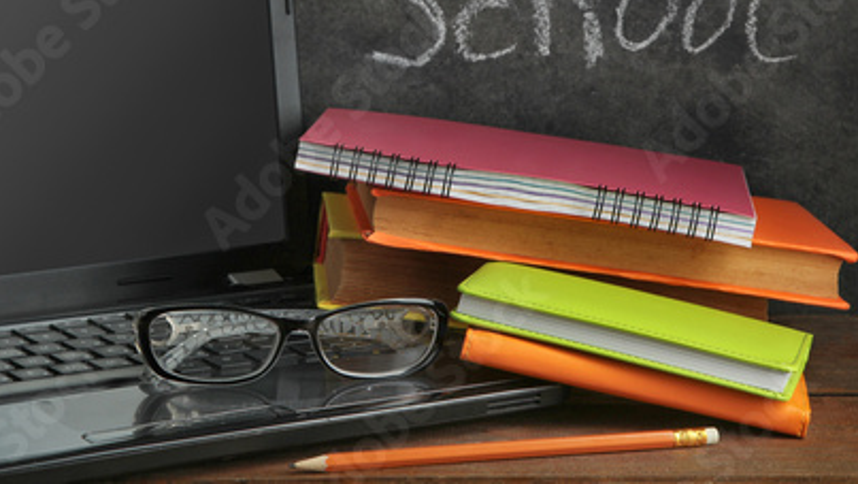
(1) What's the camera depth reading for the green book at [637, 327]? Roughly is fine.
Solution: About 83 cm
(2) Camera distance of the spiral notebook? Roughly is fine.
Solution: About 91 cm
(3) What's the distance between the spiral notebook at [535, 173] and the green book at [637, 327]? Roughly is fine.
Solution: About 11 cm
